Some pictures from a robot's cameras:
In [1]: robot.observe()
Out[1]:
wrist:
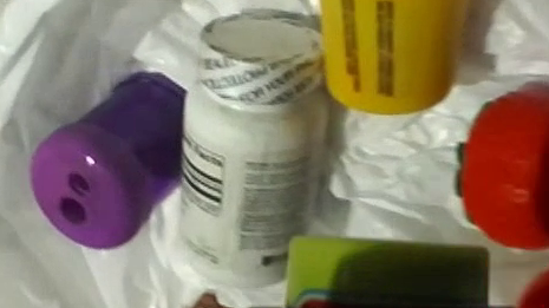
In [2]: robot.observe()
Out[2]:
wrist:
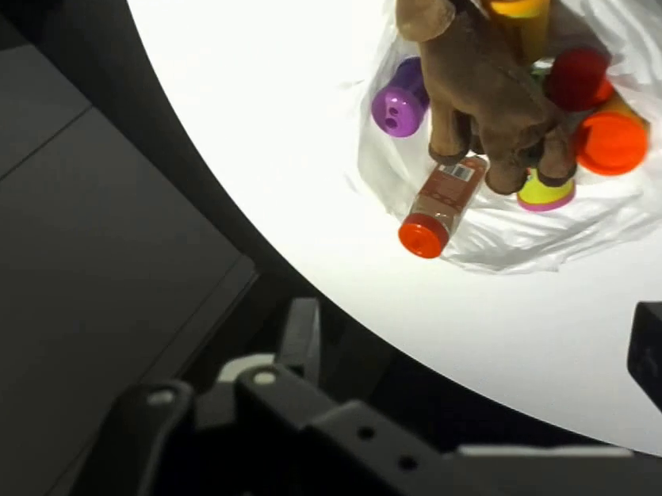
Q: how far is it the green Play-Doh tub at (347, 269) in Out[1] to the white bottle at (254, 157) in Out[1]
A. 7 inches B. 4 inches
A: B
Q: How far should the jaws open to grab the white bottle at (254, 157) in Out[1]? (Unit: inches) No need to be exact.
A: 2 inches
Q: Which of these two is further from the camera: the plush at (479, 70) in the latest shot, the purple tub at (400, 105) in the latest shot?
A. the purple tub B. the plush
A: A
